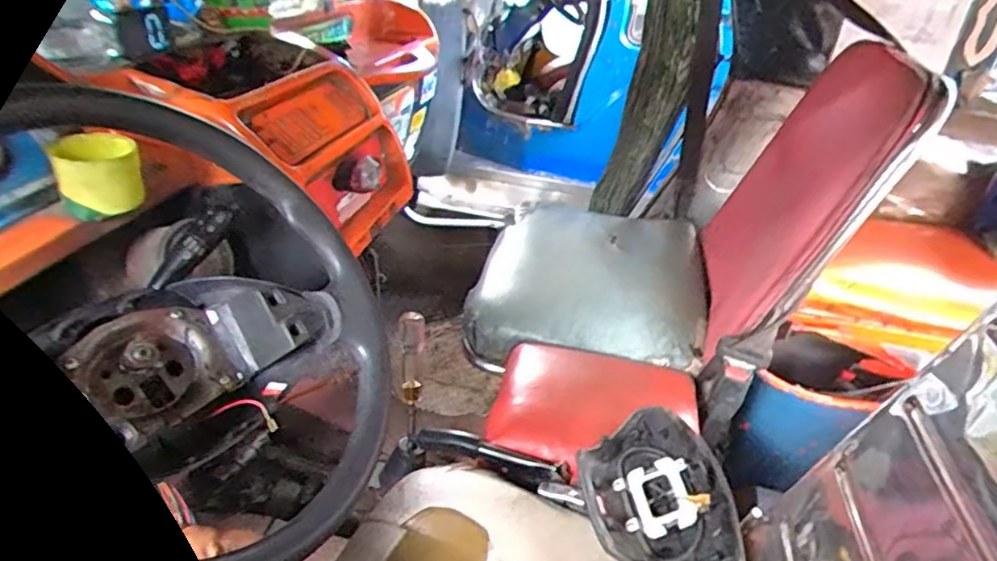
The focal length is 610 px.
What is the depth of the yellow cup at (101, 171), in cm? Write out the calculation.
Endpoints: (53, 174), (143, 174)
True span ≈ 7.9 cm
Apparent span = 143 - 53 = 90 px
Depth = focal length * true span / apparent span = 610 * 7.9 / 90 = 53.5 cm
